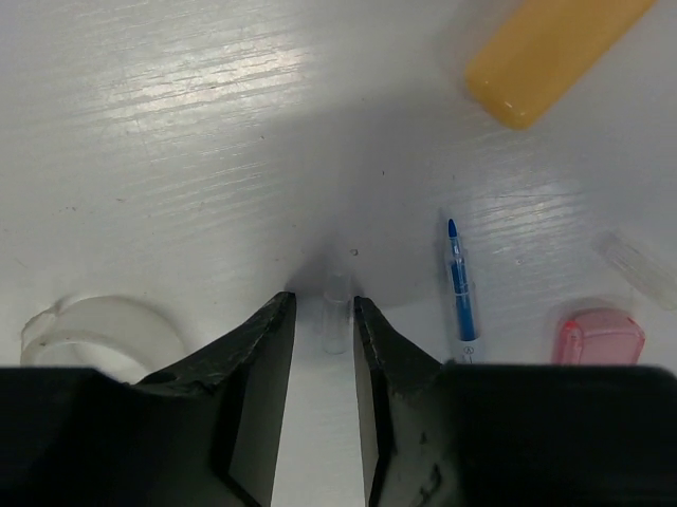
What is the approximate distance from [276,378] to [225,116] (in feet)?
0.25

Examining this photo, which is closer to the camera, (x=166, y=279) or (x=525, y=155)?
(x=525, y=155)

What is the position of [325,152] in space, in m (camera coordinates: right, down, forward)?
(-0.004, -0.032, 0.126)

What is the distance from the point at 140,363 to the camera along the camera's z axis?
0.497 feet

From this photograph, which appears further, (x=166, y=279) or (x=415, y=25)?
(x=166, y=279)

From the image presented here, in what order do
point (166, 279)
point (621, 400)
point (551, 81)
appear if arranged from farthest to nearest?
point (166, 279) > point (551, 81) > point (621, 400)

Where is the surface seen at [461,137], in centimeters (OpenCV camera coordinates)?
(3.7, -3.6, 12.4)

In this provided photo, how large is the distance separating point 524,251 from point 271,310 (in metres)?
0.09

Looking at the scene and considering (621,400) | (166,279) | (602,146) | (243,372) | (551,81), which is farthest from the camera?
(166,279)

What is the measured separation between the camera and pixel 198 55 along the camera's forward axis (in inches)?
4.48

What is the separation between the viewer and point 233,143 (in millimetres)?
125

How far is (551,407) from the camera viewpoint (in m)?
0.03

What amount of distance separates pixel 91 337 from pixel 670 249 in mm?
198

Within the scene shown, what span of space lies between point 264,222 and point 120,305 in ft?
0.21

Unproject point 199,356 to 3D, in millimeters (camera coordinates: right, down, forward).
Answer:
(-30, 21, 88)

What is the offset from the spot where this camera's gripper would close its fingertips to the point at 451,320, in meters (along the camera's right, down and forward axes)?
(0.048, 0.007, 0.005)

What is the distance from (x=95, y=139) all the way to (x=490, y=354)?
15.6 centimetres

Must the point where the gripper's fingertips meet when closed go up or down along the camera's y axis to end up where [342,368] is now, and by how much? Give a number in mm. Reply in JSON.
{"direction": "down", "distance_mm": 28}

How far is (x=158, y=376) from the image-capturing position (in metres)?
0.07

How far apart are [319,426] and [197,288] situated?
83 millimetres

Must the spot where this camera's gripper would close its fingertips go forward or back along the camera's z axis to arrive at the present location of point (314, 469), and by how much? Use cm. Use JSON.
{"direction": "forward", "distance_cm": 4.6}

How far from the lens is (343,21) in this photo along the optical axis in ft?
0.36

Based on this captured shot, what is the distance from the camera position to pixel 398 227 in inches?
5.40

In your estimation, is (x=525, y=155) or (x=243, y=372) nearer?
(x=243, y=372)

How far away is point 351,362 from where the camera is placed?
6.48 inches

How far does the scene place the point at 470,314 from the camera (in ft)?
0.48

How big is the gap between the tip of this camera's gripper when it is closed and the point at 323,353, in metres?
0.03
